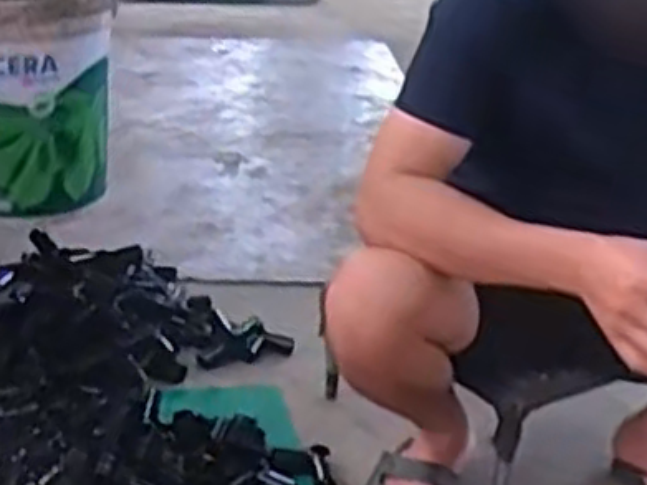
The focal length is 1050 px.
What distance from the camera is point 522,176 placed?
1.38 metres

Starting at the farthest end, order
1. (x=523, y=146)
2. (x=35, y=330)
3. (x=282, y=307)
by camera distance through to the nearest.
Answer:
(x=282, y=307) → (x=35, y=330) → (x=523, y=146)

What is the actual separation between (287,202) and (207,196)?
0.20m

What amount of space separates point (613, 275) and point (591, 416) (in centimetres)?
94.5

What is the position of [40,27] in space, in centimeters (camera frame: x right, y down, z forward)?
(-39.7, -30.1, 145.1)

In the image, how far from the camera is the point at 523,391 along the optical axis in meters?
1.35

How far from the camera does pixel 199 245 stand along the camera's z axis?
220.3 centimetres

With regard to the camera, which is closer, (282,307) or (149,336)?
(149,336)

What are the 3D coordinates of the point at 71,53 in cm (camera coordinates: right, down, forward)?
(-35.8, -26.8, 147.8)

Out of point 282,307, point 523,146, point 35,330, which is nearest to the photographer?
point 523,146

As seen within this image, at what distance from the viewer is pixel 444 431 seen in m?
1.39

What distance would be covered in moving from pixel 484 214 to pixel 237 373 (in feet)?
2.37

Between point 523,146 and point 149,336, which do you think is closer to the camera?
point 523,146

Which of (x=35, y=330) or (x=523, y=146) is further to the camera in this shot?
(x=35, y=330)

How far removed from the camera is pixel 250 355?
174.7 cm

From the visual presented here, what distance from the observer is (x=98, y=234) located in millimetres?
2224

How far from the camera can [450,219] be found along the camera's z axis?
3.720ft

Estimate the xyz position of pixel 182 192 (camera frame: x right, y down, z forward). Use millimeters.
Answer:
(-347, -122, 2563)

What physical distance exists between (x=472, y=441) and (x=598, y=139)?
16.66 inches

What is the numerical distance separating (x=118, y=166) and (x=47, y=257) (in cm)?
105.0

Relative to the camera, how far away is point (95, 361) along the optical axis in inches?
62.18

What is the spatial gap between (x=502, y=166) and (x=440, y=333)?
0.889 feet

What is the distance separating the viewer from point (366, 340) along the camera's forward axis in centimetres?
116.7
